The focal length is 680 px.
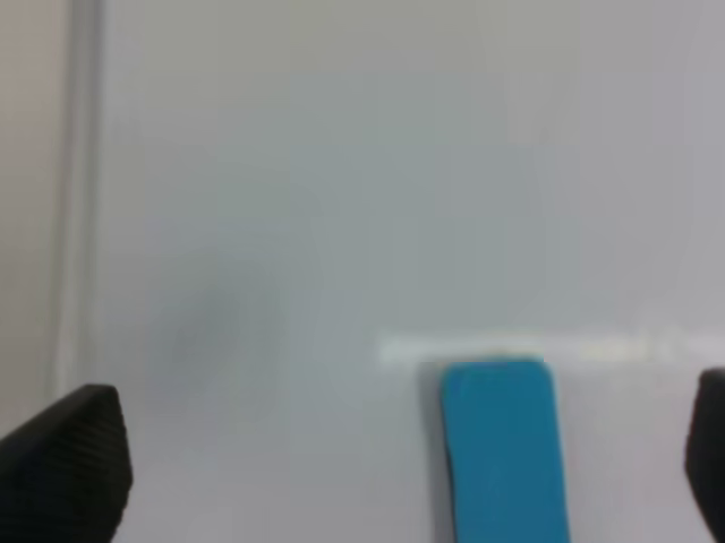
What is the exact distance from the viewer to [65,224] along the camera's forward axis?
328 millimetres

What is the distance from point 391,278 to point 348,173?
0.179 feet

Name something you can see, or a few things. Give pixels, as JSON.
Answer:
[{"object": "eraser", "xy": [504, 447]}]

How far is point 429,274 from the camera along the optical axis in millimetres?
320

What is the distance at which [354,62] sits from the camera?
33.1cm

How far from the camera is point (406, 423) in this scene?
12.22 inches

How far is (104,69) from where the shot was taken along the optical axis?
0.339 metres

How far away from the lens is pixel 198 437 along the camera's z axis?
30.6cm

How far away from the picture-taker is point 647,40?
321 millimetres

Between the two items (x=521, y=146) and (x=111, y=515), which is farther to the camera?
(x=521, y=146)

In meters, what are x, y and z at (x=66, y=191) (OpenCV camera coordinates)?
(-0.144, -0.040, 0.331)

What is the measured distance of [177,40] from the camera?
1.107ft

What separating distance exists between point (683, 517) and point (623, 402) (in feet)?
0.181

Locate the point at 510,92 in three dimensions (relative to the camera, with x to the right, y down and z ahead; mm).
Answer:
(66, -86, 325)

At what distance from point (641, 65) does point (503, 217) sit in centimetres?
9.5

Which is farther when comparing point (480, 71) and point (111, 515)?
point (480, 71)

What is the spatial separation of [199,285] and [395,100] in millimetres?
128

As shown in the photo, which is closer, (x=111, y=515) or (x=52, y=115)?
(x=111, y=515)
